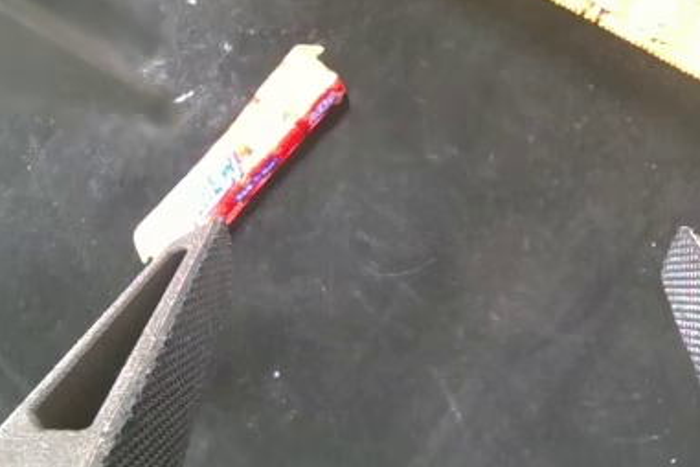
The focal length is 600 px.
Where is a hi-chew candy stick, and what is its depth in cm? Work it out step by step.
Location: (304, 91)
Opposite edges: (219, 142), (264, 182)
Size in the image = √((264 - 219)² + (182 - 142)²) = 60 px
Actual size ≈ 2.9 cm
Distance from the camera = focal length · actual size / size in the image = 600 · 2.9 / 60 = 29.0 cm
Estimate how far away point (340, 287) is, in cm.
28.7
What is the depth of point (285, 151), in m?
0.294
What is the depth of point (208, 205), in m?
0.290
